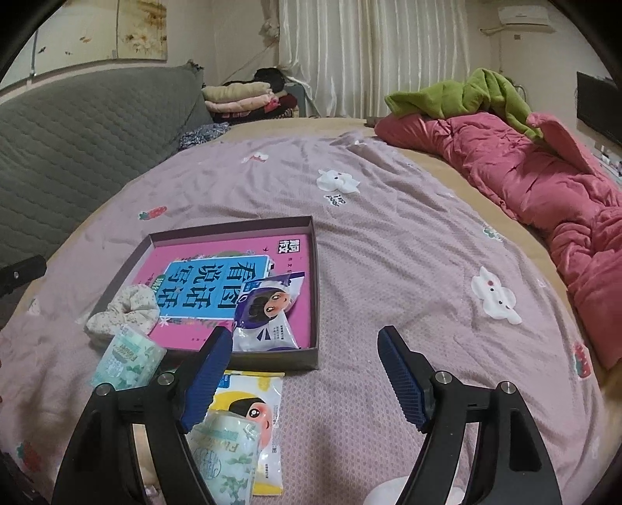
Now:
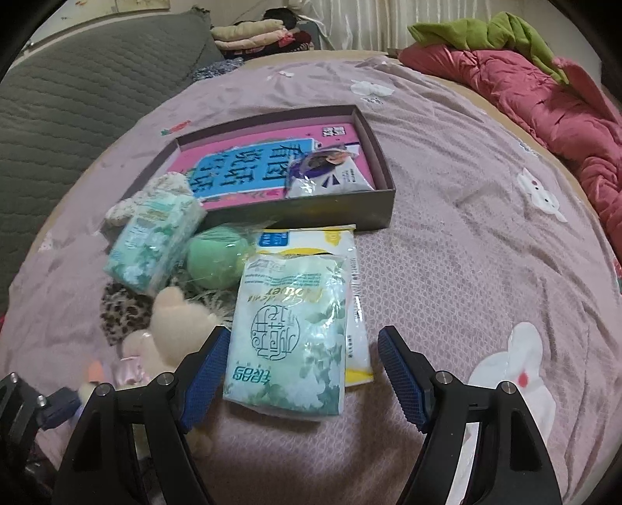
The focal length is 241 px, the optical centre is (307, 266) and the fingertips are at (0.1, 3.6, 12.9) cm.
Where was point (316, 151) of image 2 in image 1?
[263, 283]
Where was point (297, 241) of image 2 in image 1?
[236, 385]
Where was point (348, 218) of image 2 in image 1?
[280, 364]
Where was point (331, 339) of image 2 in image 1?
[240, 476]
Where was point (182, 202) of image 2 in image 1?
[146, 347]
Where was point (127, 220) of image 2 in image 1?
[105, 336]
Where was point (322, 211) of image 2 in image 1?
[258, 358]
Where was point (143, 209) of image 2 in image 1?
[117, 343]
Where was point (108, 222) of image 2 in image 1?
[90, 331]
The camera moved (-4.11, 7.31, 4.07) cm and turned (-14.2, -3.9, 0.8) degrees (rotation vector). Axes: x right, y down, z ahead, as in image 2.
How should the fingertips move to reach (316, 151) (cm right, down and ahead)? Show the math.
Match in image 1: (263, 283)
Lens distortion: too large to triangulate
Estimated depth ≈ 21.6 cm
Right of the camera ≈ 0.9 cm
Down from the camera ≈ -11.2 cm
Offset = (right, down, depth) - fingertips = (0.9, -11.2, 21.6) - (0.1, 3.6, 12.9) = (0.8, -14.8, 8.7) cm
Is that point where the fingertips would close? no
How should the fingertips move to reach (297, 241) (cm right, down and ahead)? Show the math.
Match in image 1: (236, 385)
Lens distortion: too large to triangulate
Estimated depth ≈ 16.8 cm
Right of the camera = (x - centre x) · depth / focal length = (297 - 307) · 16.8 / 241 = -0.7 cm
Down from the camera = (y - centre y) · depth / focal length = (241 - 266) · 16.8 / 241 = -1.7 cm
Offset = (right, down, depth) - fingertips = (-0.7, -1.7, 16.8) - (0.1, 3.6, 12.9) = (-0.8, -5.3, 3.9) cm
Is that point where the fingertips would close? no
